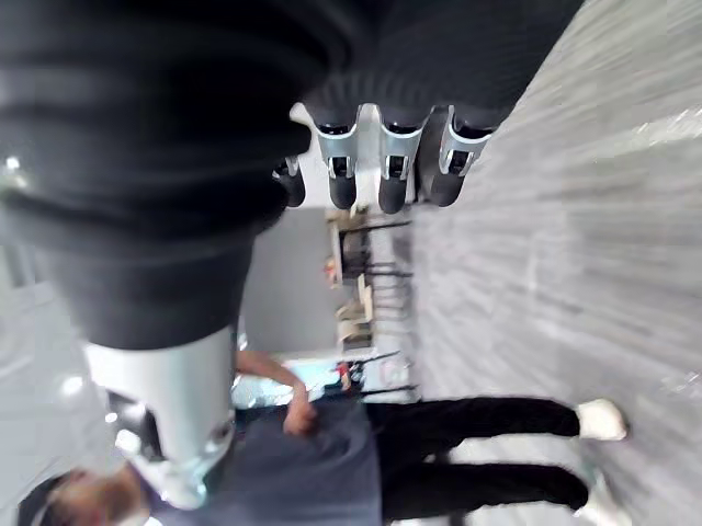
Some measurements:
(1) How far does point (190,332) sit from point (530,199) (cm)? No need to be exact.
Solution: ~148 cm
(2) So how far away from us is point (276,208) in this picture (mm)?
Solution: 97 mm or so.
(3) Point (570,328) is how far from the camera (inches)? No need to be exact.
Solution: Maybe 47 in.
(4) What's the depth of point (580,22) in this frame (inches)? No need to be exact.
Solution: I'd estimate 40 in.
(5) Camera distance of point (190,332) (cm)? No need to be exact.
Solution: About 13 cm.
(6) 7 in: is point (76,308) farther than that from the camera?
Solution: no
